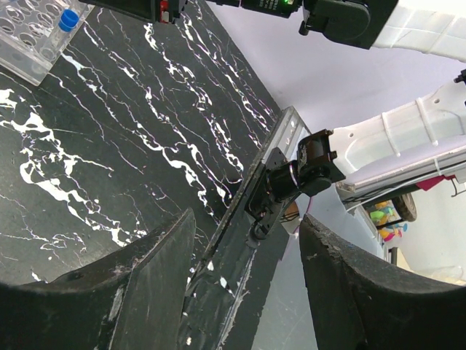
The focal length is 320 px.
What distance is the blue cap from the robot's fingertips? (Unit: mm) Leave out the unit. 261
